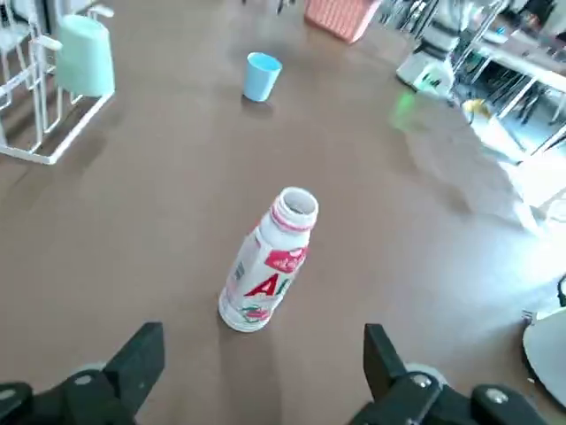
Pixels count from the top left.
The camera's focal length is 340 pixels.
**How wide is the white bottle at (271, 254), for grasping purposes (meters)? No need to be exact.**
0.06

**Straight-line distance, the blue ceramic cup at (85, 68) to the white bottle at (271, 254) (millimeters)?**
378

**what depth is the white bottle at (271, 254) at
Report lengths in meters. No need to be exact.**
0.31

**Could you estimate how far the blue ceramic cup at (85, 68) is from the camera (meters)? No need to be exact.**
0.46

